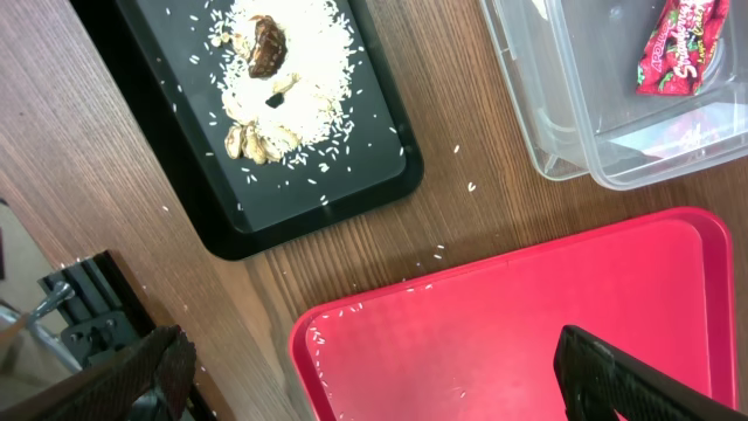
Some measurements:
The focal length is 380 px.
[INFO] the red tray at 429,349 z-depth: 374 mm.
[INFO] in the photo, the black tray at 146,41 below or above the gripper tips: Above.
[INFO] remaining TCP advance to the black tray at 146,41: 257 mm.
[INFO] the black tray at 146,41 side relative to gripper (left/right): Left.
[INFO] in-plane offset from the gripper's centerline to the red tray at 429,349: 54 mm right and 215 mm down.
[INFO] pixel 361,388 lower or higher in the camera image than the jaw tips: Lower.
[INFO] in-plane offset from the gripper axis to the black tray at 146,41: 182 mm left and 62 mm up.
